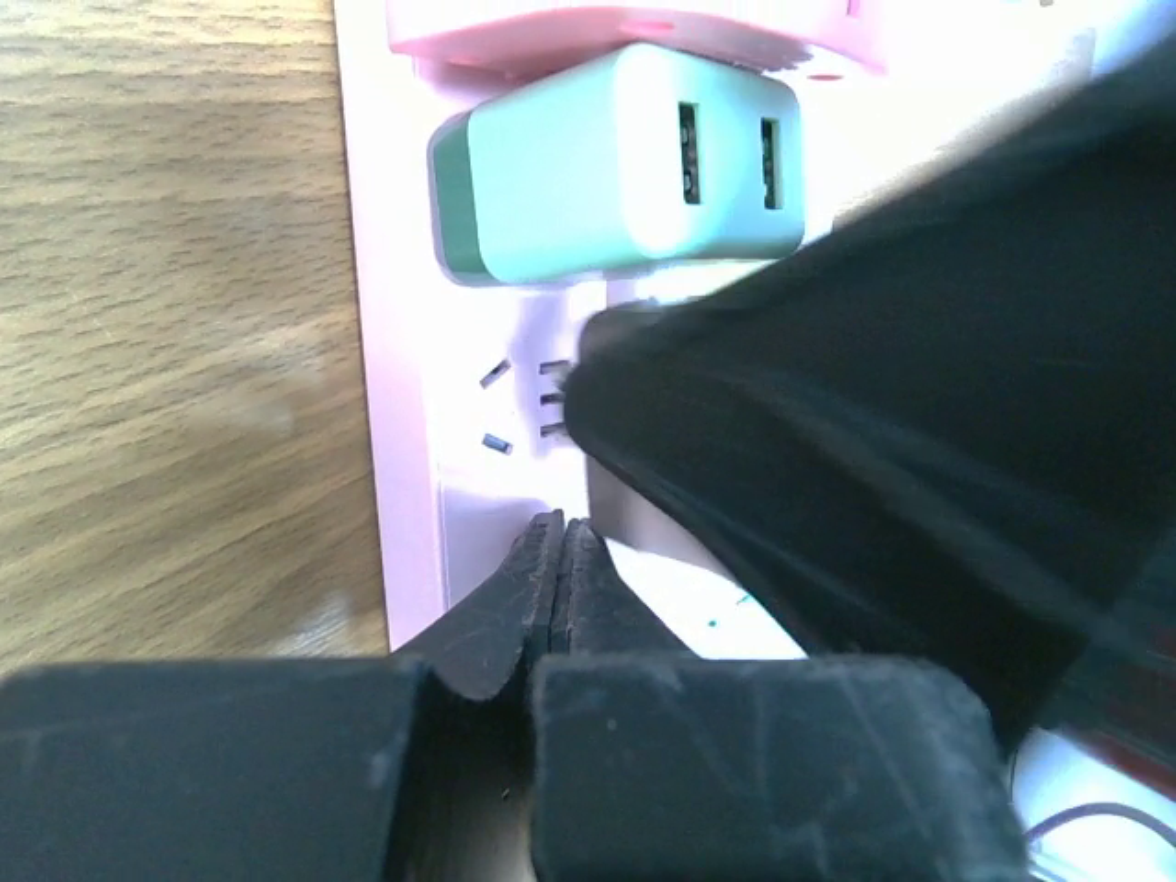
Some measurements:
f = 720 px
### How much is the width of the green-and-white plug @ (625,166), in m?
0.03m

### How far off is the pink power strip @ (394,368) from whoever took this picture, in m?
0.13m

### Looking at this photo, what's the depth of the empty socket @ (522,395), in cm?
14cm

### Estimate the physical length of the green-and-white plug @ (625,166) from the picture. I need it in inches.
2in

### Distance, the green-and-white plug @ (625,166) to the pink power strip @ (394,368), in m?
0.06m

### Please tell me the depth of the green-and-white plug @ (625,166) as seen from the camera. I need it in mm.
91mm

